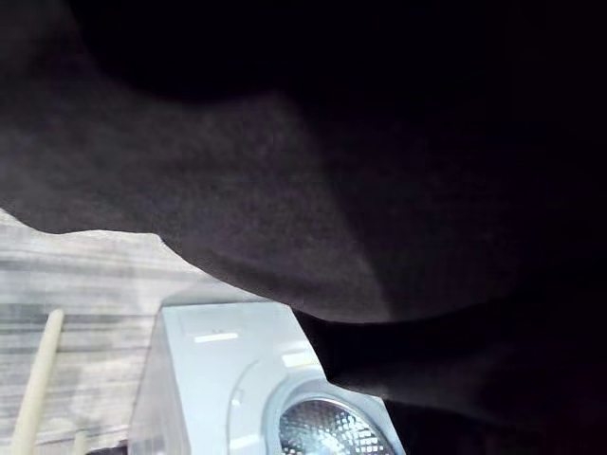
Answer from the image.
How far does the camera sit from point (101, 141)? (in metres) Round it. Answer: About 0.08 metres from the camera.
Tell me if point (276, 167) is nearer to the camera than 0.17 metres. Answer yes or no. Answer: yes
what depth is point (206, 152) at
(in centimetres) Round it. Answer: Depth: 7 centimetres.
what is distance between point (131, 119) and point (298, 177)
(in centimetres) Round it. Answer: 4 centimetres or so.
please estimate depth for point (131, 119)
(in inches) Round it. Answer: The camera is 3 inches from point (131, 119).
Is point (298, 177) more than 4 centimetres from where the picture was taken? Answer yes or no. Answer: yes
